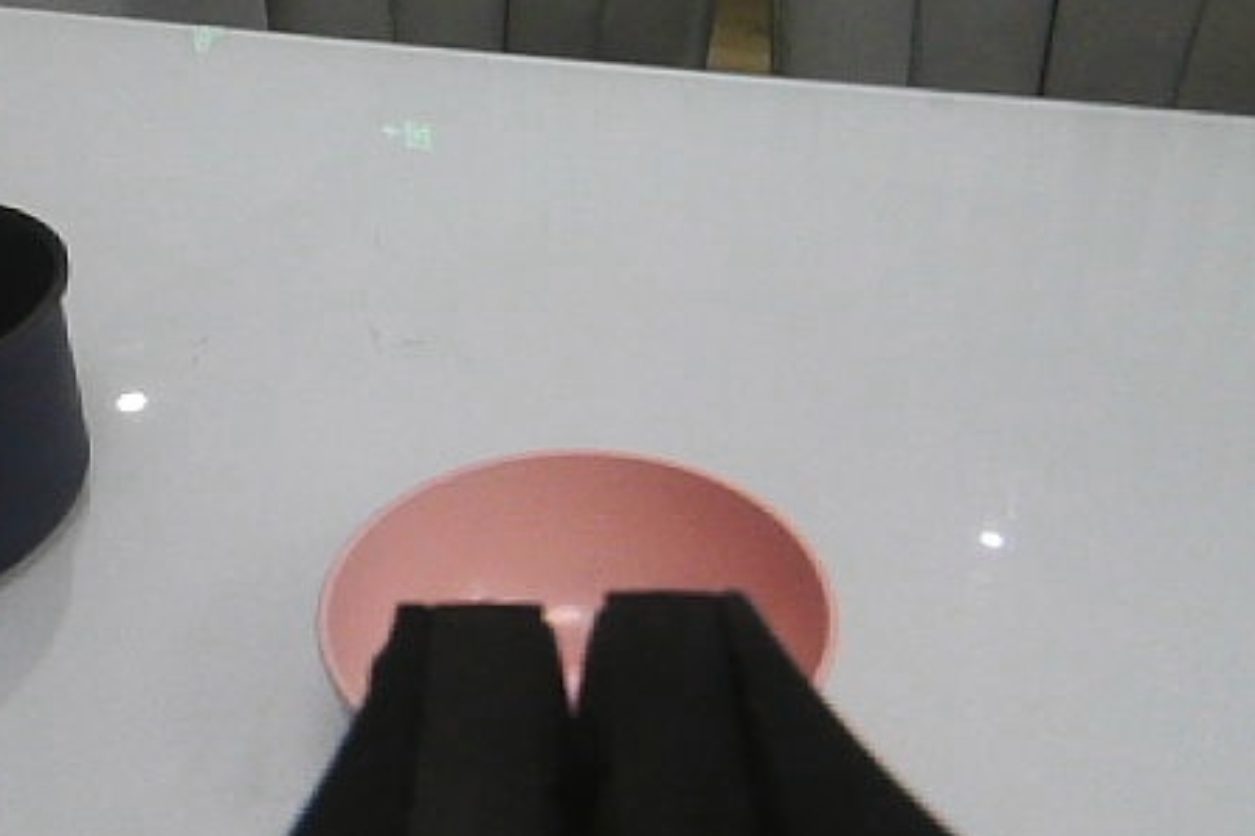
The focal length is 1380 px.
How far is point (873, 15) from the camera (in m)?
1.238
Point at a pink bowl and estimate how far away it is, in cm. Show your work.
Position in the image: (552, 527)
Edges: (328, 584), (814, 559)
Apparent size = √((814 − 328)² + (584 − 559)²) = 487 px
True size ≈ 13.8 cm
Depth = focal length × true size ÷ apparent size = 1380 × 13.8 ÷ 487 = 39.1 cm
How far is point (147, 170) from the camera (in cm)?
78.0
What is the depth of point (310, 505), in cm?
50.0
